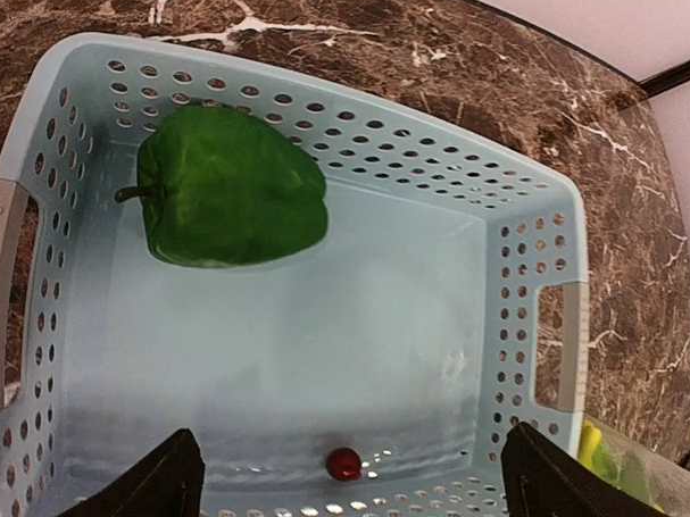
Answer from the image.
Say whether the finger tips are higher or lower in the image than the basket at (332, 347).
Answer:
The finger tips are lower in the image.
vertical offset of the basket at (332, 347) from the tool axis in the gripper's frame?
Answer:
Move 56 mm down.
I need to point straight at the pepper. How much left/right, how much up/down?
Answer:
Approximately 47 mm left and 48 mm up.
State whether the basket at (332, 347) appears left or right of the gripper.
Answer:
Looks like left.
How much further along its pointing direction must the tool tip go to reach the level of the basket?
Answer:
That'd be 115 mm.
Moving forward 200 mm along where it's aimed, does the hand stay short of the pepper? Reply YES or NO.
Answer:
NO.
